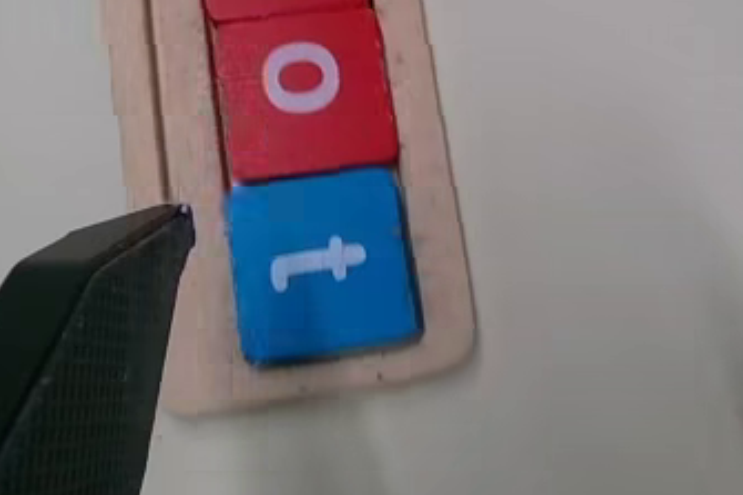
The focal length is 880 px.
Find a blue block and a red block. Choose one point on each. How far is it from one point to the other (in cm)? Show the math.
Blue block: at (324, 289), depth ~ 14.1 cm
Red block: at (304, 94), depth ~ 14.8 cm
Offset across the image ~ 3.2 cm
Depth offset = 14.8 - 14.1 = 0.7 cm
Distance = sqrt(offset across the image**2 + depth offset**2) = sqrt(3.2**2 + 0.7**2) = 3.3 cm
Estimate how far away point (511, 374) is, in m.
0.145
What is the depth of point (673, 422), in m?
0.145
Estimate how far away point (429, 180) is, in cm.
14.8
